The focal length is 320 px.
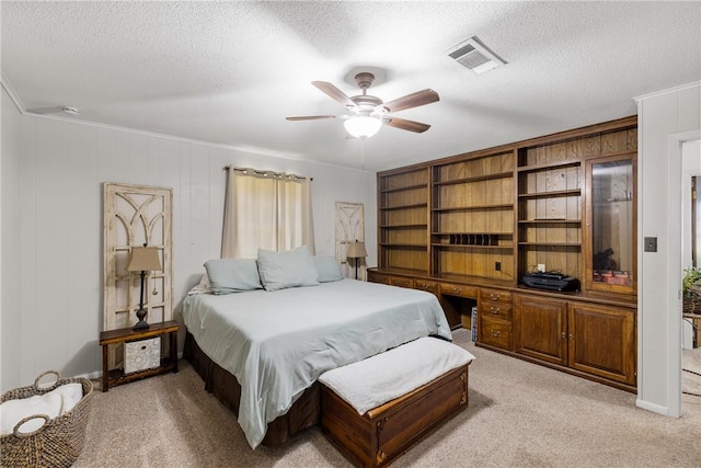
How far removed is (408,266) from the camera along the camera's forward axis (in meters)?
5.34

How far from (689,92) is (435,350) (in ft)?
8.56

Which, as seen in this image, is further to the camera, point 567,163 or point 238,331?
point 567,163

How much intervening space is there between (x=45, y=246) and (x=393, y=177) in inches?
177

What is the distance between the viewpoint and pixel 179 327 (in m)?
3.26

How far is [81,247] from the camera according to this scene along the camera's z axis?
3057 millimetres

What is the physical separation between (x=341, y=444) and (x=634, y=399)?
2.44 metres

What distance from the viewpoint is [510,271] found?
13.4 ft

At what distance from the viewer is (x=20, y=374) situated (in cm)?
272

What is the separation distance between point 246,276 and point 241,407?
1.80m

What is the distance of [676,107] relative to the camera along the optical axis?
7.74 ft

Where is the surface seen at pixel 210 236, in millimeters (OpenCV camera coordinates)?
(-1663, 26, 3822)

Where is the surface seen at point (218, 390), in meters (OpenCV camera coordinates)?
(-1.07, 1.27, 2.60)

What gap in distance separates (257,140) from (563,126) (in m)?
3.23

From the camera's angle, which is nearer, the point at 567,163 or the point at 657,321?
the point at 657,321

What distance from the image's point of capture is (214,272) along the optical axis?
3389 millimetres

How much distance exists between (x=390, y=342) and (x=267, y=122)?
2.29m

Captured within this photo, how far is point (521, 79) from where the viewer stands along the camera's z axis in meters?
2.22

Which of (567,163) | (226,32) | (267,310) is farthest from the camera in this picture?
(567,163)

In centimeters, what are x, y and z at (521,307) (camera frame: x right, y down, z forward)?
(185, 79, 346)

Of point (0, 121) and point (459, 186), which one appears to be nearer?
point (0, 121)

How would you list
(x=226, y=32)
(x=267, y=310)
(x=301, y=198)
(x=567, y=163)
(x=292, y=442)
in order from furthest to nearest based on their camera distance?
(x=301, y=198) → (x=567, y=163) → (x=267, y=310) → (x=292, y=442) → (x=226, y=32)

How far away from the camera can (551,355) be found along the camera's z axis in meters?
3.24
